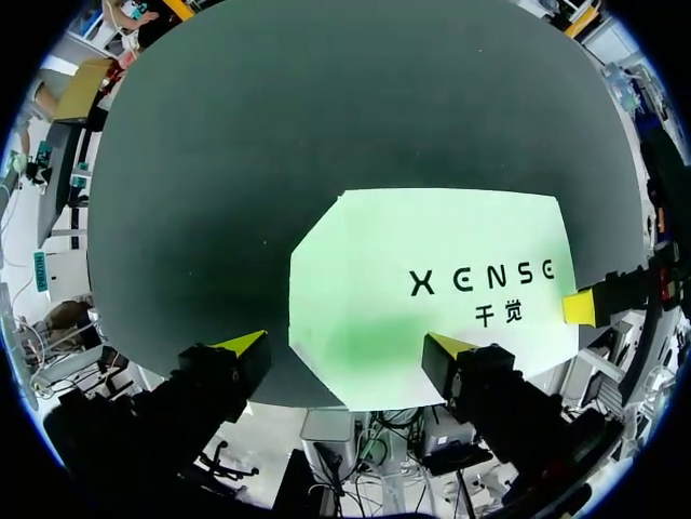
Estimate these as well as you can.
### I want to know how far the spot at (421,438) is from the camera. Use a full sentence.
The distance between the camera and the spot at (421,438) comes out to 77.8 centimeters.

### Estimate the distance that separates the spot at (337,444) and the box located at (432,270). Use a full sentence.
The distance of the spot at (337,444) from the box located at (432,270) is about 95.7 centimeters.

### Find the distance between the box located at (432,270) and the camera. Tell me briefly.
The box located at (432,270) sits 13.6 centimeters from the camera.

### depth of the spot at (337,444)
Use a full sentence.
From where the picture was taken, the spot at (337,444) is about 69.2 centimeters away.

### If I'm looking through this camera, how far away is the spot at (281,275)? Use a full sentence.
The camera is separated from the spot at (281,275) by 19.7 centimeters.

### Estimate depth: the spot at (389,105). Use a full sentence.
Measured from the camera, the spot at (389,105) is 18.0 centimeters away.

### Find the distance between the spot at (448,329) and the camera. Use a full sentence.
The camera sees the spot at (448,329) at a depth of 11.9 centimeters.

